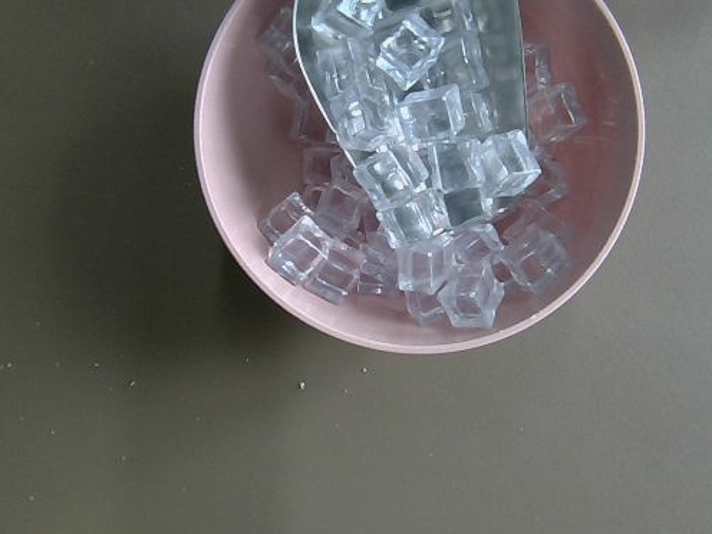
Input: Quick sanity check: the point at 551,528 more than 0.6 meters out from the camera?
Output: nope
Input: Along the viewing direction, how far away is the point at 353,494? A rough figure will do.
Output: 0.38 meters
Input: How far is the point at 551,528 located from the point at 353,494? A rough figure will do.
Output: 0.11 meters
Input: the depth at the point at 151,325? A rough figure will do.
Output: 0.39 meters
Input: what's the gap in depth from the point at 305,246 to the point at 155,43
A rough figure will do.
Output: 0.08 meters
